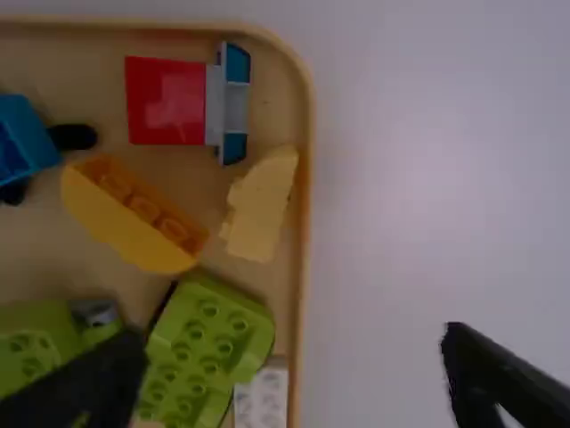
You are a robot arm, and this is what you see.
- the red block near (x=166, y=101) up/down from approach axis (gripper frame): up by 5.5 cm
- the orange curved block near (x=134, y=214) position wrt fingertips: left by 6.4 cm; up by 1.2 cm; forward by 5.5 cm
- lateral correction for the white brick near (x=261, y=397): left
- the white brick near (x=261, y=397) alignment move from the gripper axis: left by 1.9 cm; down by 10.8 cm
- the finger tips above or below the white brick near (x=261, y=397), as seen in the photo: above
